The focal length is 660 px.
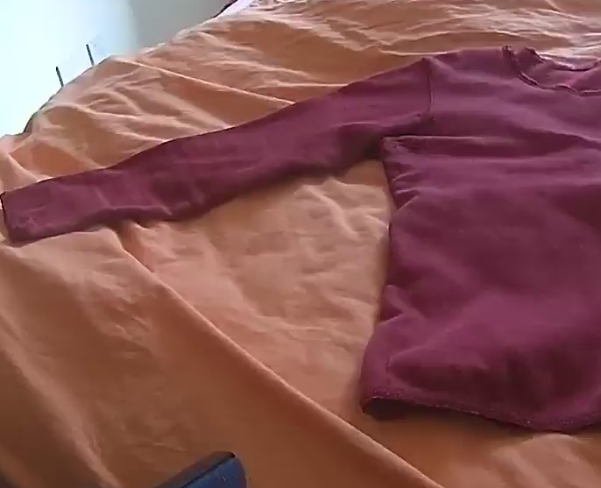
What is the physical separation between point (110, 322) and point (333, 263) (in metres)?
0.18

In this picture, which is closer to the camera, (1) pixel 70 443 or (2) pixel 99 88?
(1) pixel 70 443

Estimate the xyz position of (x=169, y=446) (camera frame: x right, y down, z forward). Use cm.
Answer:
(-8.8, 12.7, 40.5)

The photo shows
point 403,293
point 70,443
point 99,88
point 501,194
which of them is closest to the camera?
point 70,443

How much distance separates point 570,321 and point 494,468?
0.12 m

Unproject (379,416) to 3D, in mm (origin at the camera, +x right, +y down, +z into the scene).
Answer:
(46, 103, 384)

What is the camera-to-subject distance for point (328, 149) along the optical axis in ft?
2.10

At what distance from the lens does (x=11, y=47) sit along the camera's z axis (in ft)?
6.17

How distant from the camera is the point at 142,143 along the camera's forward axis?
702mm

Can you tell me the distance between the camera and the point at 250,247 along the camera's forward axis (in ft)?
1.84

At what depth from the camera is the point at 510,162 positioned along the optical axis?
58.3cm

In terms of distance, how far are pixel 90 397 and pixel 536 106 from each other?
1.689 ft

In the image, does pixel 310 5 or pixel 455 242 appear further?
pixel 310 5

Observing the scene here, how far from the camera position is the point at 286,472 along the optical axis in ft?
1.21

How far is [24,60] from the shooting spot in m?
1.95

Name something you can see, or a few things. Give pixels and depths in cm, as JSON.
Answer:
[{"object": "orange bedspread", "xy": [99, 328], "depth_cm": 47.6}]

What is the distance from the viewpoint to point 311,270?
0.52 meters

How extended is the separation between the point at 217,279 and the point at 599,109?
42.4 cm
